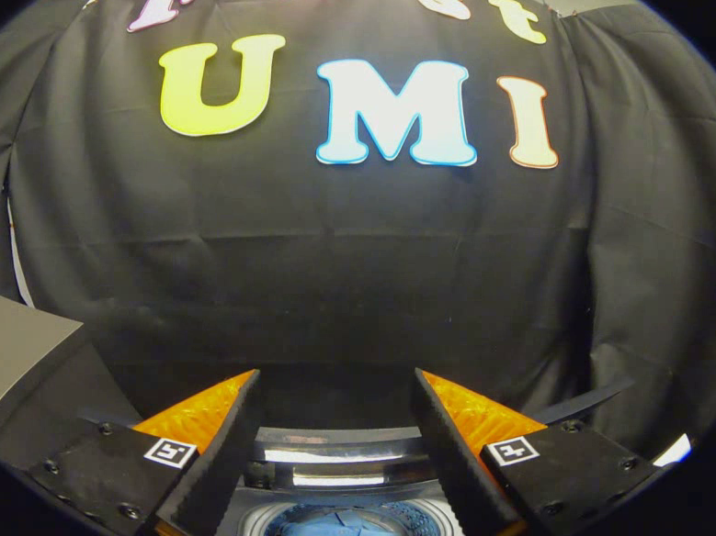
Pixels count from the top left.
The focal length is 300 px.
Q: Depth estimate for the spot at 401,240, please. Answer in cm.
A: 68.7 cm.
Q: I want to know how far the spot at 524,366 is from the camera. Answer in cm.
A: 86.0 cm.
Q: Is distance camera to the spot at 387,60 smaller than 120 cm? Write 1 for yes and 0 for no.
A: 1
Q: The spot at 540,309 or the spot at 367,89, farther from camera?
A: The spot at 540,309.
